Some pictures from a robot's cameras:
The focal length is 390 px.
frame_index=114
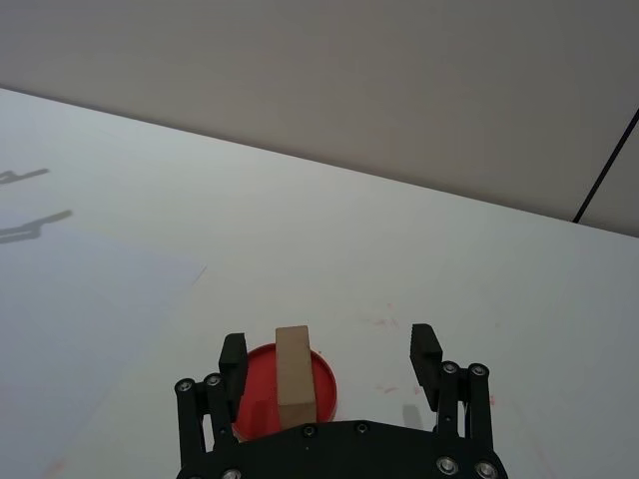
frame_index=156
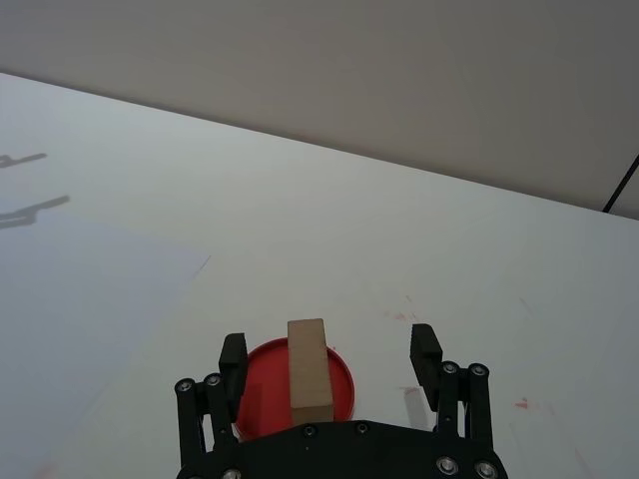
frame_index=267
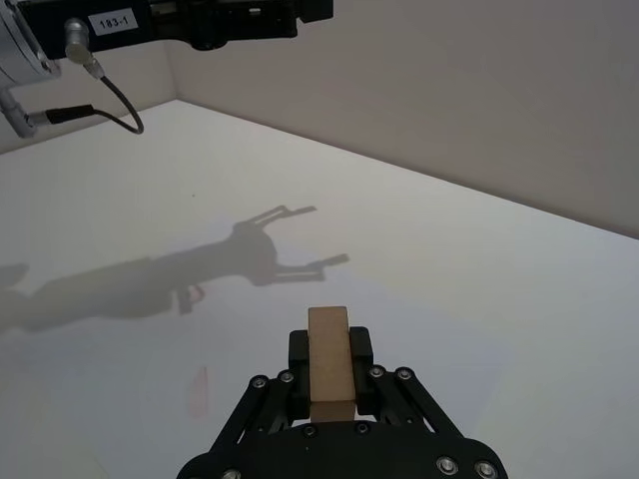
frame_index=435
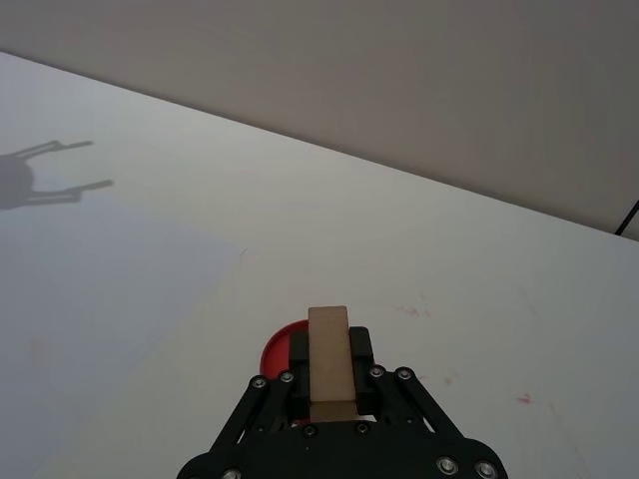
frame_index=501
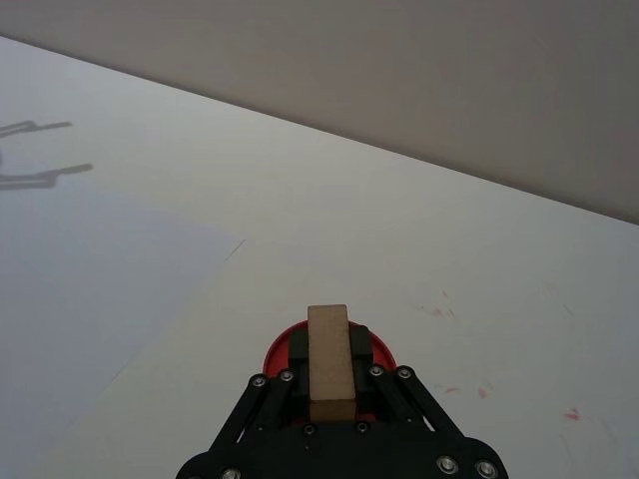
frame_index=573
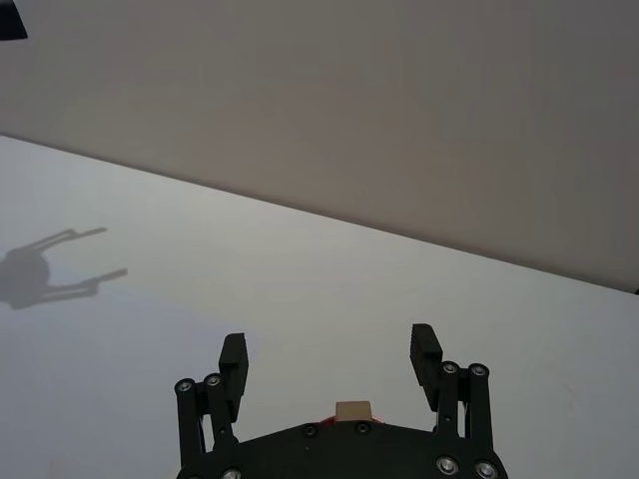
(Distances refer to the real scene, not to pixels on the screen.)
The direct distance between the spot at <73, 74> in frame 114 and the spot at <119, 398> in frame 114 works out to 43.5 centimeters.
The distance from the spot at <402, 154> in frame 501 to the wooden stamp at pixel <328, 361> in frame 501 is 28.0 centimeters.
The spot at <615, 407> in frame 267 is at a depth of 23.1 centimeters.
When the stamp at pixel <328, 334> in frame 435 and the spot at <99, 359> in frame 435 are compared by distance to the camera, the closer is the stamp at pixel <328, 334> in frame 435.
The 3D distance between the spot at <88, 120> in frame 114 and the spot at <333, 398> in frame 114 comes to 45.5 centimeters.
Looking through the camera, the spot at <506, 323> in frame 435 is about 26.7 centimeters away.
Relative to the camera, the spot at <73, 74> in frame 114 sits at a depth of 48.0 centimeters.
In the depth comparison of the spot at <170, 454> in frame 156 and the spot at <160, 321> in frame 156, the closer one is the spot at <170, 454> in frame 156.
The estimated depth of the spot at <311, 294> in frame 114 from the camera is 29.0 centimeters.
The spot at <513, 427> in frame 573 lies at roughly 24.4 centimeters from the camera.
